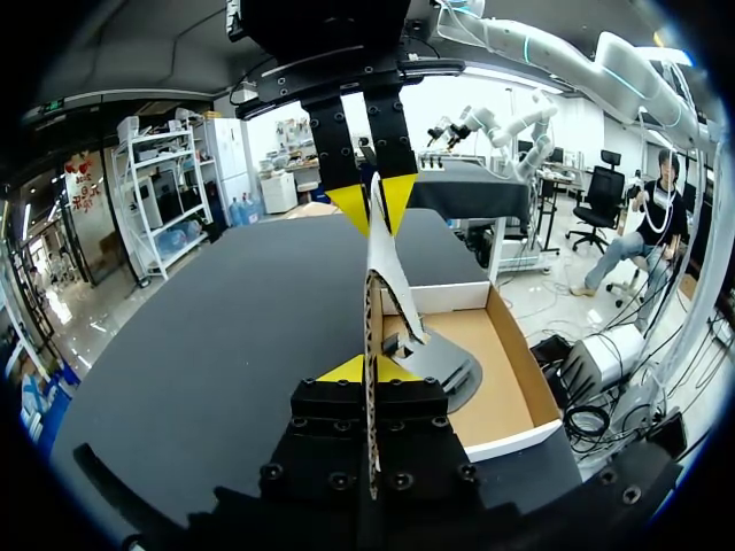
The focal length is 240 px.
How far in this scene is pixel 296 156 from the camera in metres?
4.346

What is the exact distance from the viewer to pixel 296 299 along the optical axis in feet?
1.140

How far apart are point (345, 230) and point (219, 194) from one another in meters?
3.763

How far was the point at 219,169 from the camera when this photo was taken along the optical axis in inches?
124.07

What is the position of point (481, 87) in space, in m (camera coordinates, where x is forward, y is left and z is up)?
(3.467, -2.250, 3.659)

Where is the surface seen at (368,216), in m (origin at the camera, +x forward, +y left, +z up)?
(0.140, 0.001, 0.031)

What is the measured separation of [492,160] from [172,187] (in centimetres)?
506.4

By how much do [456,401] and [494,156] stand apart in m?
4.659

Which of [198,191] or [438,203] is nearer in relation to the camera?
[438,203]

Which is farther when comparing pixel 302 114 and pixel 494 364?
pixel 302 114

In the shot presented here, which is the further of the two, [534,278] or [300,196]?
[300,196]

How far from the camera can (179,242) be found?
2.454 m

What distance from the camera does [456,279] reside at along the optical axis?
0.357 m

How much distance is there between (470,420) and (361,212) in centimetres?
17.3

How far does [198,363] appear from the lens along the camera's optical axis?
235mm

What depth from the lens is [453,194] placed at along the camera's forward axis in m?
1.131

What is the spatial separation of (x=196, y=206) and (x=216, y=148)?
1.074m

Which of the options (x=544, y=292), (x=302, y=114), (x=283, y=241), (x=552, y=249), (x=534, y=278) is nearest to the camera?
(x=283, y=241)

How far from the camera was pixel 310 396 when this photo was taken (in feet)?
0.241

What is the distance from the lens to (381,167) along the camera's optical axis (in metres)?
0.132

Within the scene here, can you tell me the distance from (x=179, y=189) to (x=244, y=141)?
73.36 inches

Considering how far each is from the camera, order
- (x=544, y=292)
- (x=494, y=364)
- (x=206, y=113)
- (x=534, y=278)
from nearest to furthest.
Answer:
(x=494, y=364)
(x=544, y=292)
(x=534, y=278)
(x=206, y=113)

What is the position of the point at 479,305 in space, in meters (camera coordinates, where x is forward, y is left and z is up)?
(0.272, -0.133, -0.044)
